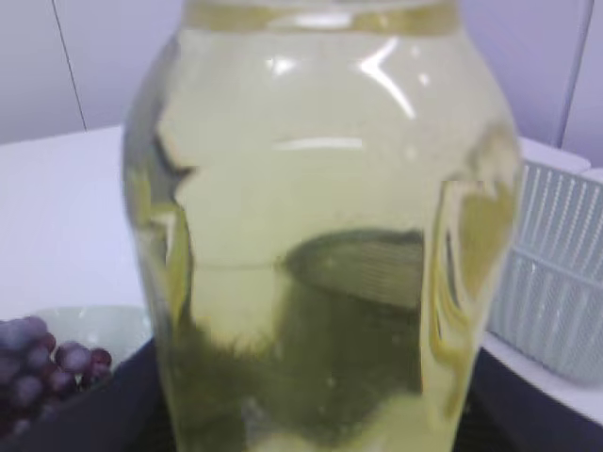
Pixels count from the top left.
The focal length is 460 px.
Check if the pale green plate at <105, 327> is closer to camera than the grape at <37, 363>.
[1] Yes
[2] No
[2]
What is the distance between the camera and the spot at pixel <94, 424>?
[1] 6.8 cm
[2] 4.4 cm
[1]
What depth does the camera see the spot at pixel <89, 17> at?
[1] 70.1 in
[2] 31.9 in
[2]
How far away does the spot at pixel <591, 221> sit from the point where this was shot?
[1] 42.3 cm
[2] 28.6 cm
[1]
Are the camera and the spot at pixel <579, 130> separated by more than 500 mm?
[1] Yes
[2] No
[1]
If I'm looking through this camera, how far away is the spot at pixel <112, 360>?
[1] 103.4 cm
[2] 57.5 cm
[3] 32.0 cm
[3]
